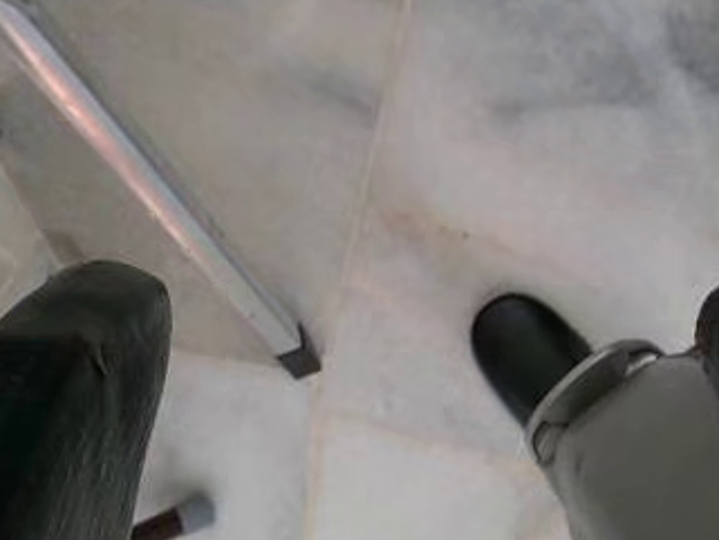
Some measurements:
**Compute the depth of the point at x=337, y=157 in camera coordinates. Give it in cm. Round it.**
Roughly 66 cm.

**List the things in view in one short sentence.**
There is a pale tiled floor, a silver bar with a dark end cap, a dark rounded object at the lower left, a small grey-tipped piece at the bottom, and a grey and black gripper-like part at the right.

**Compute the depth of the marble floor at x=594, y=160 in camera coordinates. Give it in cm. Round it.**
About 63 cm.

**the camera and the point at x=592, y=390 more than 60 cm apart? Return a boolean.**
false

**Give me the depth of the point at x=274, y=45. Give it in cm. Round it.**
About 67 cm from the camera.

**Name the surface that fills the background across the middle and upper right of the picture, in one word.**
Floor

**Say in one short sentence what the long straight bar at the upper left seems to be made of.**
It seems to be made of shiny silver metal, with a dark cap on its end.

